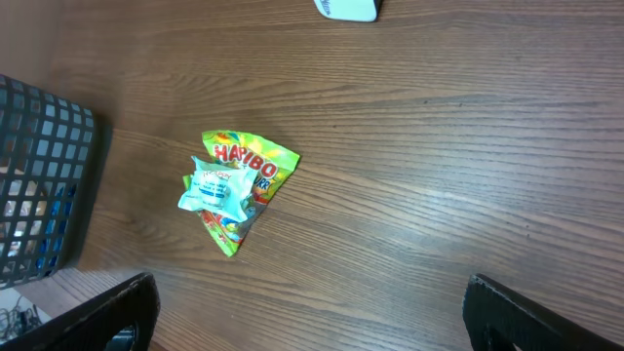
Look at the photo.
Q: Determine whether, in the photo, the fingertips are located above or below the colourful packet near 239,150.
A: Below.
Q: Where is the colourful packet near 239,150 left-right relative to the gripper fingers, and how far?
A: 10.1 cm to the left.
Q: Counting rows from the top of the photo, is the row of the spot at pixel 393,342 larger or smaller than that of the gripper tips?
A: Larger.
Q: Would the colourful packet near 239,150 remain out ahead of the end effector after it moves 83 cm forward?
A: Nope.
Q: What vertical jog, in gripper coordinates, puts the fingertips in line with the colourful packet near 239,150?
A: 8.5 cm down.
